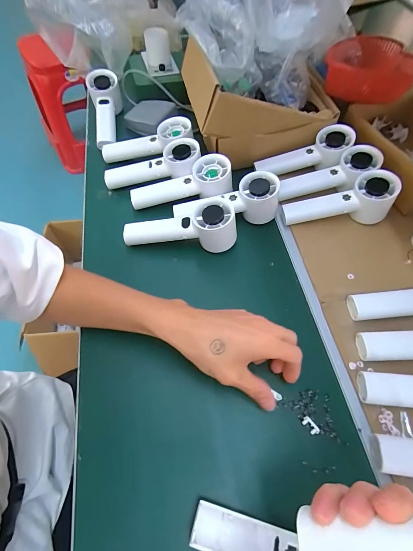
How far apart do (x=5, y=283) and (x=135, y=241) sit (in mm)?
181

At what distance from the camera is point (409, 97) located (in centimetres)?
49.8

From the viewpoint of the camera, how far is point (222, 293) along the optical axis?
0.463 m

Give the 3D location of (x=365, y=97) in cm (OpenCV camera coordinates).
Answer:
(25.6, -28.6, 45.8)

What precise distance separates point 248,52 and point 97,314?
382mm

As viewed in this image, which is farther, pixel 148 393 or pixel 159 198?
pixel 159 198

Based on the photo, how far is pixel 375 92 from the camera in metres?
0.453

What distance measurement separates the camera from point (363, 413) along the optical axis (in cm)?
30.5

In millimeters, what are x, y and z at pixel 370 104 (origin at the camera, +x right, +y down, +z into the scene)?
(274, -286, 476)

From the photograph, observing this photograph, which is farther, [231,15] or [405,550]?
[231,15]

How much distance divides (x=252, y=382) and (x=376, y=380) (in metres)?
0.143

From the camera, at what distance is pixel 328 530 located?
16.2 centimetres

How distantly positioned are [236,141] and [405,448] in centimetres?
44.4

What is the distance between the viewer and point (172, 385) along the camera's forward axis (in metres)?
0.328

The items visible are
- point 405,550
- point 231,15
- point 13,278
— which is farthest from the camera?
point 231,15

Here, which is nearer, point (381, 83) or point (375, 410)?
point (375, 410)

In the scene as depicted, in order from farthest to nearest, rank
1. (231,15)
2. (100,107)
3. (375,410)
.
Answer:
(100,107) → (231,15) → (375,410)

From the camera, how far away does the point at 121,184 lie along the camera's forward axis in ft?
1.530

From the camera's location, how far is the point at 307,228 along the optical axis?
0.424 metres

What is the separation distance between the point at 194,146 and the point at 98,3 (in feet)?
1.295

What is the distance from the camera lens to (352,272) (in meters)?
0.386

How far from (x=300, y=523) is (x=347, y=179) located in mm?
426

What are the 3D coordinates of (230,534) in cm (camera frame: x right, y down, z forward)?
(2.3, 24.2, 25.2)
